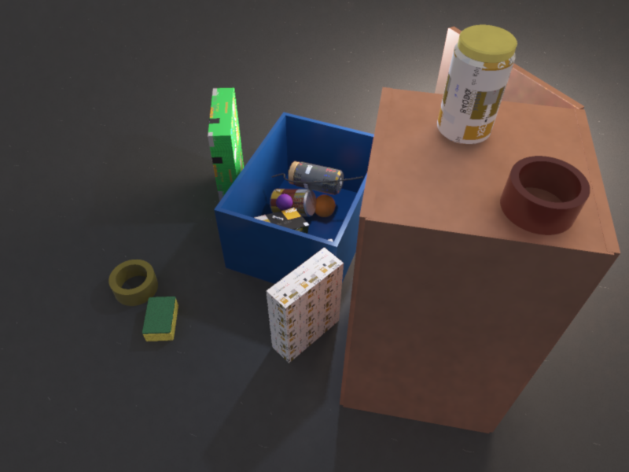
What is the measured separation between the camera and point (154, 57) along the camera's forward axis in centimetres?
203.9

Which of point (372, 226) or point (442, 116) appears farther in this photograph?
point (442, 116)

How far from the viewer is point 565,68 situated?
2.014 m

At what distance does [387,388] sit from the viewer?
103.0 cm

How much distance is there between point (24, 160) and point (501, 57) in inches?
59.16

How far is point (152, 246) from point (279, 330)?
19.67 inches

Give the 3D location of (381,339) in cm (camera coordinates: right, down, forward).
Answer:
(11.5, 17.6, 89.7)

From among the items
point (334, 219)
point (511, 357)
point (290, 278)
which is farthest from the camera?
point (334, 219)

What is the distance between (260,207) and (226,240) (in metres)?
0.214

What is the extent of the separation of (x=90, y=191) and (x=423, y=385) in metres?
1.114

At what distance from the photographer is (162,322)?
1.222m

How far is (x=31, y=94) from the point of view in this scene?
73.89 inches

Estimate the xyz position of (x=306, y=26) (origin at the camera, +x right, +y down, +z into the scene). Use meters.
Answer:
(-0.035, -0.879, 2.208)

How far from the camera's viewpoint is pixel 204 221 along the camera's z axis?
58.39 inches

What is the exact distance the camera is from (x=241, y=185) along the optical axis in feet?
4.249

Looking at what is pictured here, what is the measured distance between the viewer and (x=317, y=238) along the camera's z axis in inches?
45.49

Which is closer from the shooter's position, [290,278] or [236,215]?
[290,278]
